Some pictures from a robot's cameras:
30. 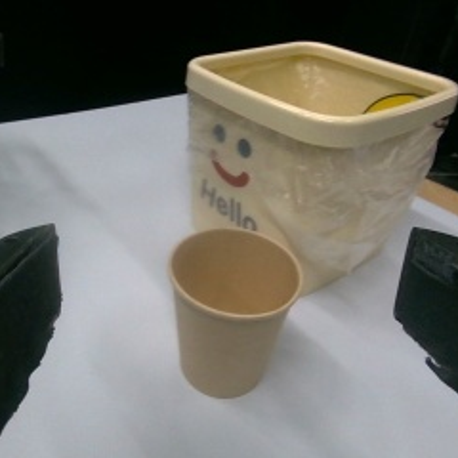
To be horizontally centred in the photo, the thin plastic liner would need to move left.
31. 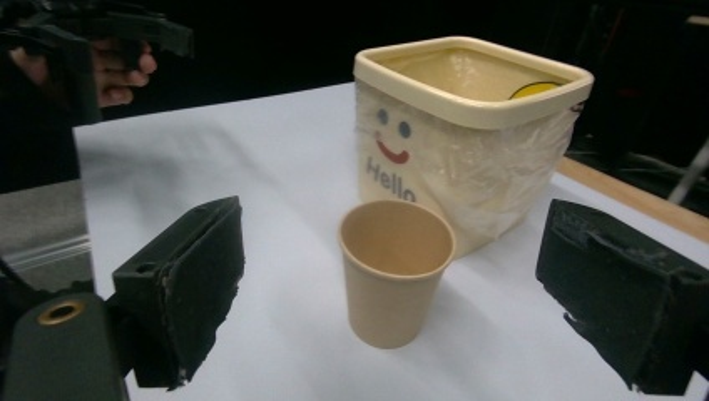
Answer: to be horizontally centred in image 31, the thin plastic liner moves left.
